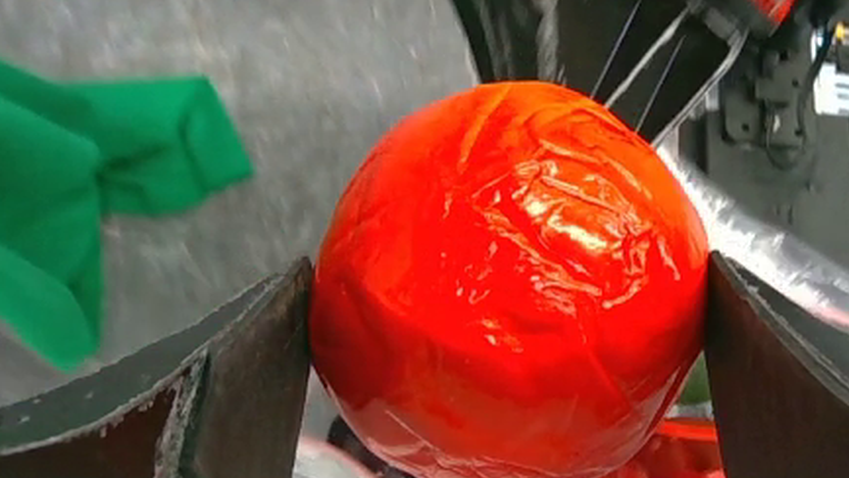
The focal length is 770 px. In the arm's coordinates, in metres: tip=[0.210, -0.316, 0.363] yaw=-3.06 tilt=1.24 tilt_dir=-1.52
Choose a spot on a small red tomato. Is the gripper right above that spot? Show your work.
Small red tomato: pixel (514, 261)
Spot straight below the gripper: (510, 276)
Error right in the image: about -0.001 m
Error up in the image: about -0.005 m
Image right, in the arm's axes = (cos(yaw), sin(yaw)) = (cos(-3.06), sin(-3.06)) = (-0.997, -0.082)
Image up, in the arm's axes = (-sin(yaw), cos(yaw)) = (0.082, -0.997)
Move = error right * image right + error up * image up = -0.001 * (-0.997, -0.082) + (-0.005) * (0.082, -0.997) = (0.001, 0.005) m
New position = tip + move = (0.210, -0.316) + (0.001, 0.005) = (0.211, -0.311) m
Distance to move = sqrt(0.001^2 + 0.005^2) = 0.005 m
Lined up (within 0.02 m)? 0.005 < 0.02, so yes
